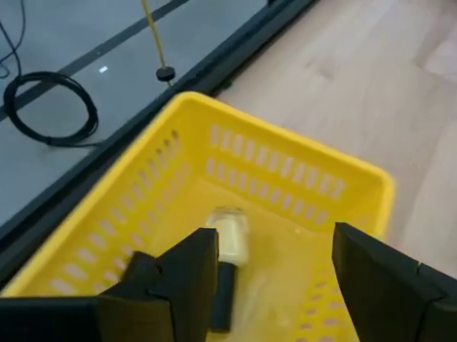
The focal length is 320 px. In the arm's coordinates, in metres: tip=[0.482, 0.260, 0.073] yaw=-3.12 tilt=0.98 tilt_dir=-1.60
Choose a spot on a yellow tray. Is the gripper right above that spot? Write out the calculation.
Yellow tray: pixel (210, 159)
Where the gripper would land: (254, 292)
Offset right in the image ≈ -0.027 m
Offset up in the image ≈ 0.066 m
Image right, in the arm's axes = (cos(yaw), sin(yaw)) = (cos(-3.12), sin(-3.12)) = (-1.000, -0.022)
Image up, in the arm's axes = (-sin(yaw), cos(yaw)) = (0.022, -1.000)
Move = offset right × image right + offset up × image up = -0.027 × (-1.000, -0.022) + 0.066 × (0.022, -1.000) = (0.028, -0.065) m
New position = tip + move = (0.482, 0.260) + (0.028, -0.065) = (0.510, 0.195) m
Length of the move = √(0.028² + (-0.065)²) = 0.071 m
Lined up (within 0.02 m)? 0.071 ≥ 0.02, so no
